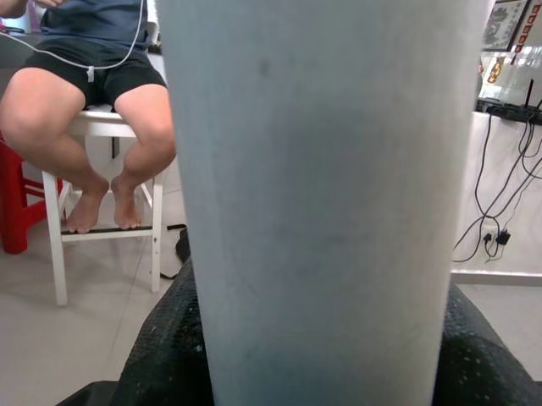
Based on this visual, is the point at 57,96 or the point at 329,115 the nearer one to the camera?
the point at 329,115

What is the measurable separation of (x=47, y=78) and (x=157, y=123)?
27.8 centimetres

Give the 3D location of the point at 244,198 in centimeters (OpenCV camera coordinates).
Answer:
(-0.4, 0.0, 5.1)

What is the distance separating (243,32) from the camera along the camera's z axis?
4.4 centimetres

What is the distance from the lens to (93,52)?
954mm

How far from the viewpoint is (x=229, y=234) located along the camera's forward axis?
0.177ft

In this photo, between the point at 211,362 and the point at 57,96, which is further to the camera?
the point at 57,96

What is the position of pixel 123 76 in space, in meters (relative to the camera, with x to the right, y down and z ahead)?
(-0.416, -0.341, 0.959)

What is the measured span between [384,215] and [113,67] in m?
1.09

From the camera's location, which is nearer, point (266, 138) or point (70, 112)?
point (266, 138)

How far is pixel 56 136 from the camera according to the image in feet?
2.85

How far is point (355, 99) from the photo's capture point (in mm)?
44

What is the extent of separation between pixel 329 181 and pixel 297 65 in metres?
0.02

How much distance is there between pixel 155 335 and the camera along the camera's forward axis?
60 millimetres

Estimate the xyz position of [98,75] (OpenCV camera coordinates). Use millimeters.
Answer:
(-481, -341, 952)

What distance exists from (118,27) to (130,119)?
28.7 cm

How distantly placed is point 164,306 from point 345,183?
4.3 centimetres

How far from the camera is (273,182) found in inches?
1.91

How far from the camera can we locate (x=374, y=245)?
0.168ft

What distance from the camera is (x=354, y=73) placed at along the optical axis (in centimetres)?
4.3

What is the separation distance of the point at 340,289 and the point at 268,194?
20 mm
